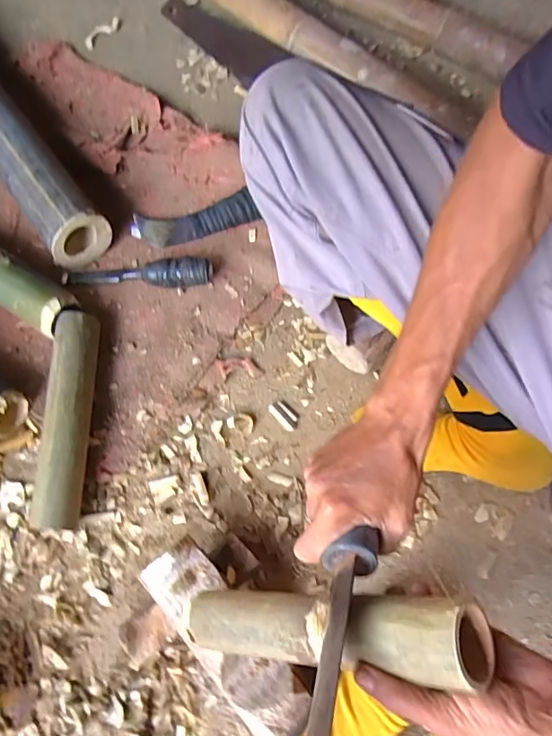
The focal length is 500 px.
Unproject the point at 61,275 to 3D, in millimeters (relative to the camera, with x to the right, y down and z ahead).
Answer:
(-294, -124, 670)

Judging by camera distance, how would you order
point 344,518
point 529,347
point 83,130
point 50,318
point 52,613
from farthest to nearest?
point 83,130 → point 50,318 → point 52,613 → point 529,347 → point 344,518

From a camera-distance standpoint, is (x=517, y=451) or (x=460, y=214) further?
(x=517, y=451)

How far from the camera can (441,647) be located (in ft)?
0.944

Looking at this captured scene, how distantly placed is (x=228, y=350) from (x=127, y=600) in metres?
0.320

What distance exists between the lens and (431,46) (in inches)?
31.25

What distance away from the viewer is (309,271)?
471 mm

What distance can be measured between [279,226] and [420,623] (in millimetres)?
333

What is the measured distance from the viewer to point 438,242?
0.370m

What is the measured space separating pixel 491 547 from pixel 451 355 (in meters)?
0.324

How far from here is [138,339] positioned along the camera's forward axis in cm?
63.1

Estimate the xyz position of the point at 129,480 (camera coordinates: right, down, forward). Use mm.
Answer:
(-175, 135, 571)

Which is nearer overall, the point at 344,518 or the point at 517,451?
the point at 344,518

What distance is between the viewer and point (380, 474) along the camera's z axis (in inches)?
14.03

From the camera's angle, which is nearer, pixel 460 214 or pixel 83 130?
pixel 460 214

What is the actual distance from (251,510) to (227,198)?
40.4 centimetres

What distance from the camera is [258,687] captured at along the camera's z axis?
17.73 inches

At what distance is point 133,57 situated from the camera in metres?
0.818

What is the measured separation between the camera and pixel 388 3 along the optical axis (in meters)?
0.790

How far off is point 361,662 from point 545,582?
34.8 cm

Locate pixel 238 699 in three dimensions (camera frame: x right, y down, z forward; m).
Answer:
(-0.036, 0.311, 0.441)

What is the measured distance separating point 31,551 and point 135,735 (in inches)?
8.70

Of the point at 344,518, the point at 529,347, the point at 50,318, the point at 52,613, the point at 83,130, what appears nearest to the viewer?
the point at 344,518
